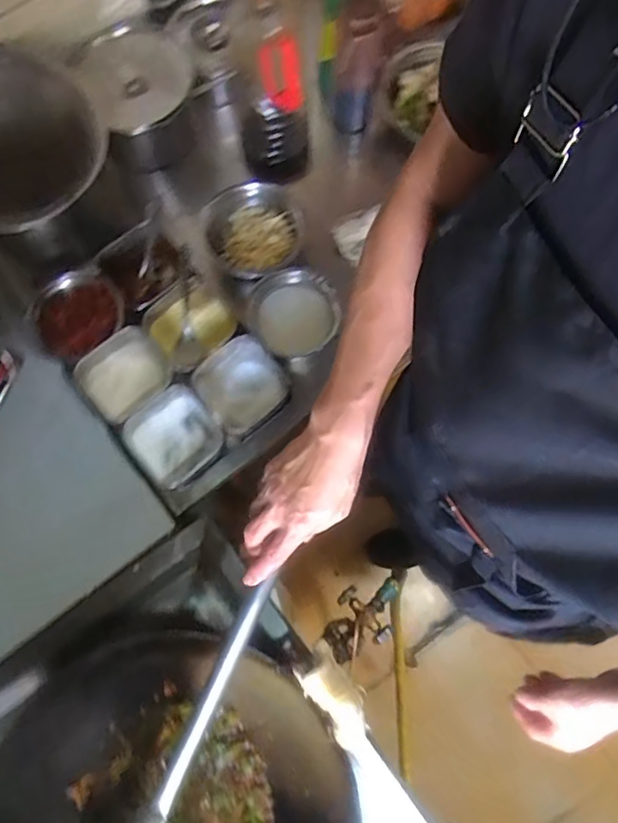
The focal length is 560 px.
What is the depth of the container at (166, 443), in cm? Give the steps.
Edges: (144, 401), (201, 471)
Physical size ≈ 12.0 cm
Apparent size = √((201 − 144)² + (471 − 401)²) = 90 px
Distance from the camera = focal length × physical size / apparent size = 560 × 12.0 / 90 = 74.7 cm
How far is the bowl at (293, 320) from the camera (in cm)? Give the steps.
Edges: (247, 314), (341, 314)
Physical size ≈ 13.1 cm
Apparent size = 341 − 247 = 94 px
Distance from the camera = focal length × physical size / apparent size = 560 × 13.1 / 94 = 78.0 cm
